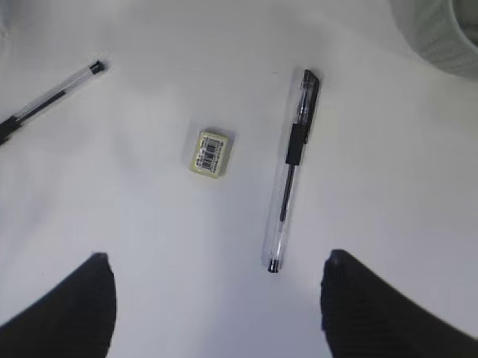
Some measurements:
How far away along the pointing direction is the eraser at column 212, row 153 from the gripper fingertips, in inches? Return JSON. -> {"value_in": 7.0}
